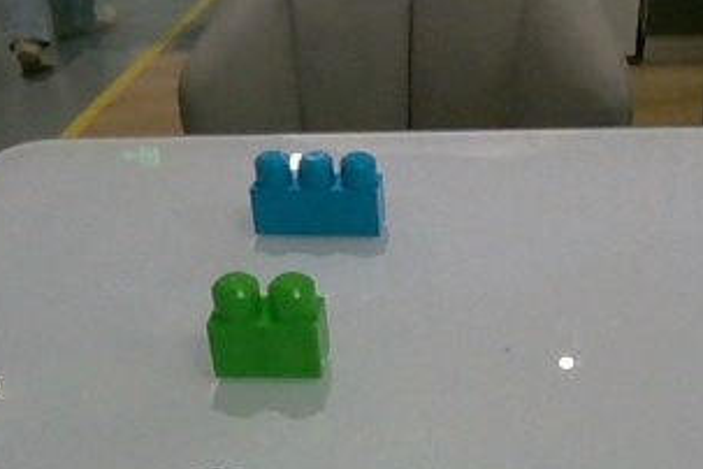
**Question:** Does the block seen at 307,203 measure less than 2.6 cm from side to side? Yes or no?
**Answer:** no

**Question:** wondering how long the block seen at 307,203 is
(Unit: centimetres)
**Answer:** 9.7 cm

